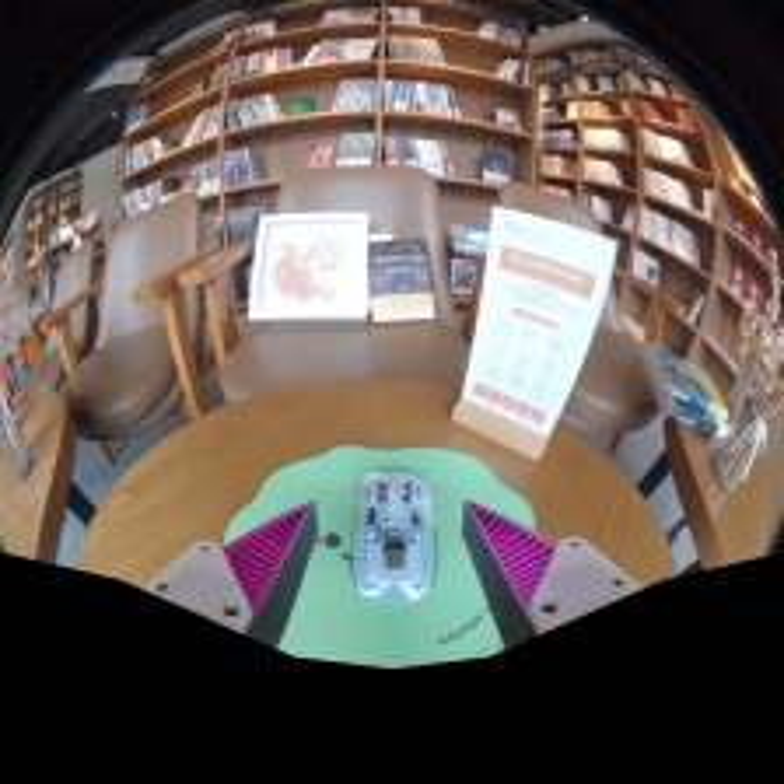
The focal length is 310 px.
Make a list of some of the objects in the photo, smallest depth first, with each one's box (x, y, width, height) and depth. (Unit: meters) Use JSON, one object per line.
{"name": "green mat", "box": [224, 444, 312, 221], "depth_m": 0.160}
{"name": "white menu sign", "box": [452, 206, 164, 252], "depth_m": 0.207}
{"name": "brown leather chair", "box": [497, 182, 185, 252], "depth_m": 0.543}
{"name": "white framed picture", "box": [248, 214, 120, 108], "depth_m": 0.700}
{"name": "dark book", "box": [368, 238, 66, 84], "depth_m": 0.722}
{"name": "brown leather chair", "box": [178, 168, 291, 234], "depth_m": 0.724}
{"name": "dark book", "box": [483, 150, 28, 32], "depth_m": 1.361}

